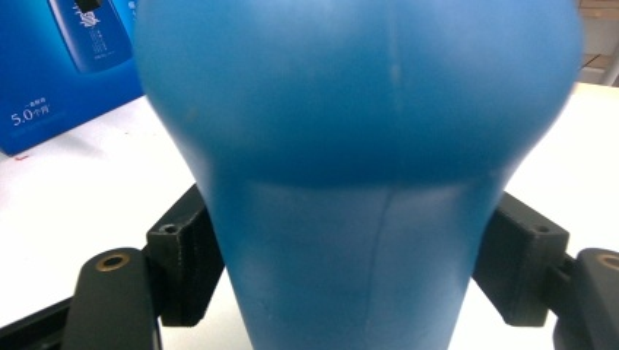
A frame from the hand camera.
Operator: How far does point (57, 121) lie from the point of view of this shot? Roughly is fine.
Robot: 0.32 metres
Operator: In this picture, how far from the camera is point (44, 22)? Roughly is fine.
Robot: 0.29 metres
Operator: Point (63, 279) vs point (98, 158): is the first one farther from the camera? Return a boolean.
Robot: false
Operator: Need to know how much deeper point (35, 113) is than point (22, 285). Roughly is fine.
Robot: 0.11 metres
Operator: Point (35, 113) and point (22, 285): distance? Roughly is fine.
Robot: 0.19 metres
